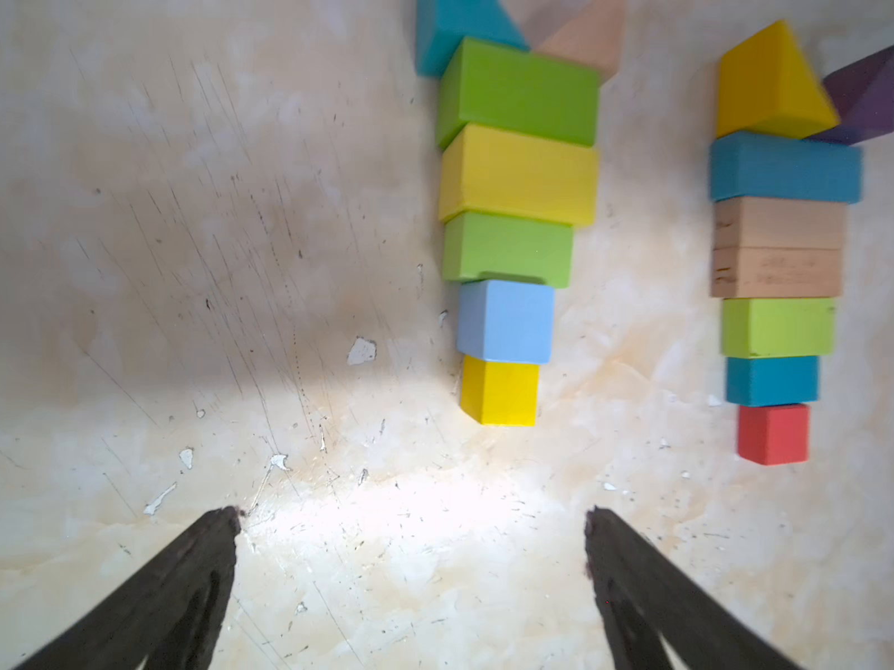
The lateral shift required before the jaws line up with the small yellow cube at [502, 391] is 40 mm right.
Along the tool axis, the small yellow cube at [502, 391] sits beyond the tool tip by 62 mm.
